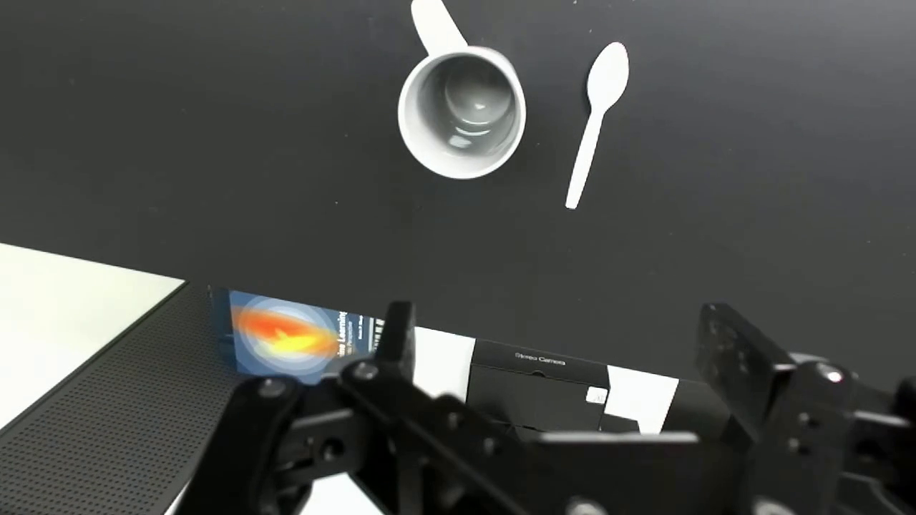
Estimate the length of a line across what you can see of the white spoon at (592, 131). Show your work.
Actual size ≈ 14.7 cm
Edge pixels: (570, 208), (618, 42)
Size in the image = √((618 − 570)² + (208 − 42)²) = 173 px
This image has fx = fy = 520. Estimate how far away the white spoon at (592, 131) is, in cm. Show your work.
Distance from the camera = focal length × actual size ÷ size in the image = 520 × 14.7 ÷ 173 = 44.2 cm
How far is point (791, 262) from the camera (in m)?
0.50
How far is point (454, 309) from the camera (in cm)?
56.6
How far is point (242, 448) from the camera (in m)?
0.09
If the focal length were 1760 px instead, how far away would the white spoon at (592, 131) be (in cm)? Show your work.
Distance from the camera = focal length × actual size ÷ size in the image = 1760 × 14.7 ÷ 173 = 149.5 cm
